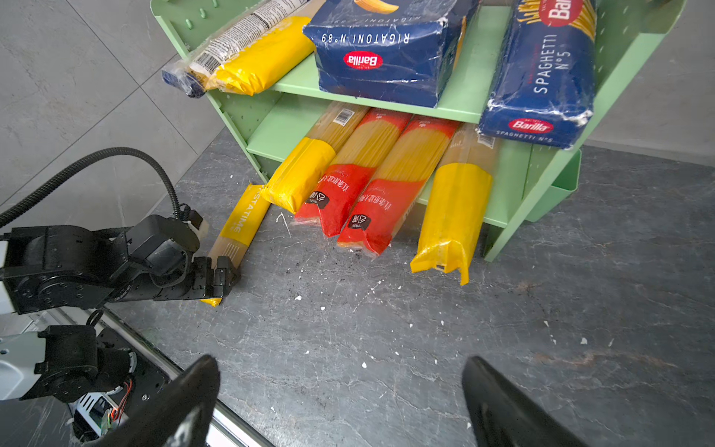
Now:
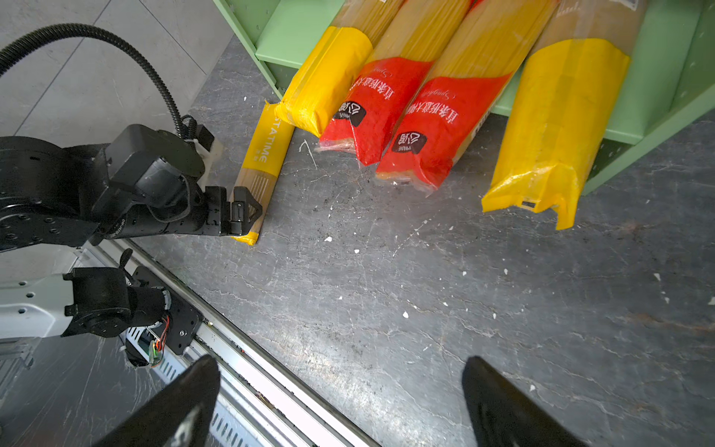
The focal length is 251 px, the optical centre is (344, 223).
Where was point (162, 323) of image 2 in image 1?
[124, 388]
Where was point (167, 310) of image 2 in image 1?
[130, 373]
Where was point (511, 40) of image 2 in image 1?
[424, 159]
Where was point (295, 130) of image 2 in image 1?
[271, 205]
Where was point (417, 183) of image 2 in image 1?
[366, 251]
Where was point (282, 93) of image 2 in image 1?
[265, 177]
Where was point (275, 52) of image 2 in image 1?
[262, 148]
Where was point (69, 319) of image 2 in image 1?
[37, 377]
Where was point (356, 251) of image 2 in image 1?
[322, 309]
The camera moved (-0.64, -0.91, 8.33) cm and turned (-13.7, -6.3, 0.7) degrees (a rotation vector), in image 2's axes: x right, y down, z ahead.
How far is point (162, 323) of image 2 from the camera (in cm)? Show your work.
Match in image 1: (124, 388)
Lens distortion: small, but non-square pixels can throw off triangulation
Depth by eye ≈ 44.7 cm
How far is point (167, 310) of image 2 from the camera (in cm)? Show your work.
Match in image 1: (130, 373)
Lens distortion: small, but non-square pixels can throw off triangulation
Depth by eye ≈ 45.4 cm
